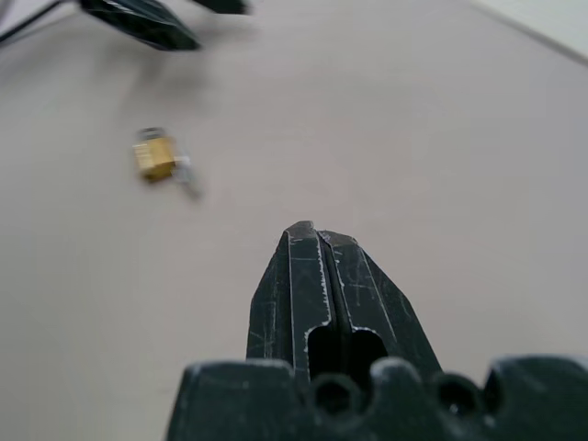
1. the point at 323,253 or the point at 209,21 nearer to camera
The point at 323,253
2. What distance separates the point at 389,293 from the camera? In inches, please. Say it as you would aloud.
Three inches
3. Estimate how far the point at 240,196 lies from the point at 162,28 in the physical scene. In inches, please. Say it as you would aloud.
Five inches
4. what is distance of the point at 162,28 to the camera
In inches, please. Say it as you would aloud.
Nine inches
